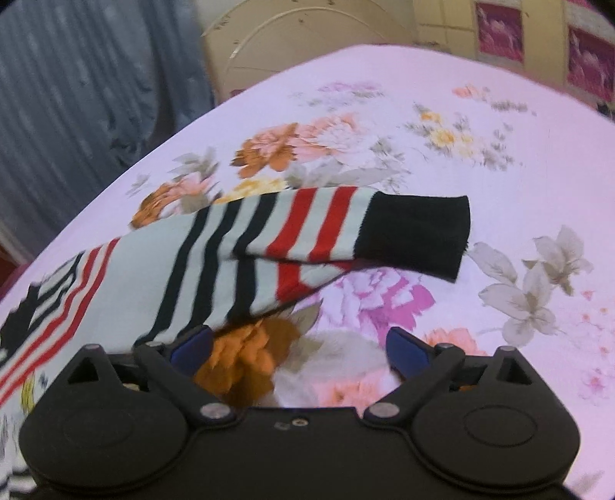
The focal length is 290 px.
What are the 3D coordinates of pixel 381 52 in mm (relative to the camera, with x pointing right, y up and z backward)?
(171, 452, -480)

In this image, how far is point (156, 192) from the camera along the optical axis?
366mm

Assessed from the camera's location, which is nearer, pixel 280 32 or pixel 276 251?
pixel 276 251

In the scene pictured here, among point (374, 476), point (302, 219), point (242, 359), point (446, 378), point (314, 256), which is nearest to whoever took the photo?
point (374, 476)

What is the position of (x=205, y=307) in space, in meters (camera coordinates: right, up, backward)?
(-0.074, -0.035, -0.209)

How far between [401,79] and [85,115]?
1.41 meters

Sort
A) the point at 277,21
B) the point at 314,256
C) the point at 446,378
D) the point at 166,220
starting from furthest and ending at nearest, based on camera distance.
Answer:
the point at 277,21, the point at 166,220, the point at 314,256, the point at 446,378

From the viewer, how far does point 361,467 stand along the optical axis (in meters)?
0.04

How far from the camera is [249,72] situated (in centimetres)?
134.7

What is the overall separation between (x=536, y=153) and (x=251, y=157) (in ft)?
1.10

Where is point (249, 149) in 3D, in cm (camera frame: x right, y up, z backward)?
(-6.9, 14.7, -35.0)

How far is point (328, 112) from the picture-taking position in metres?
0.35

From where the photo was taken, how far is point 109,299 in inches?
9.92

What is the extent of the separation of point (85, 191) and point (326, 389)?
5.247ft

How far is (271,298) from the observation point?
0.647 feet

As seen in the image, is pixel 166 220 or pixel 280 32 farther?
pixel 280 32

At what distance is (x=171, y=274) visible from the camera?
0.24 metres

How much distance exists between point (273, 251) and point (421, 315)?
0.381ft

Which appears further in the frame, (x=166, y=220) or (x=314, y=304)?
(x=166, y=220)

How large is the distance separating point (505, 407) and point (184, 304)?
0.22m

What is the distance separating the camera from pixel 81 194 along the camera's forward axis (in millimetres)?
1151

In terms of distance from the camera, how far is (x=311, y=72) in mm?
481

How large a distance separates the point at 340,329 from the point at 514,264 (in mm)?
131
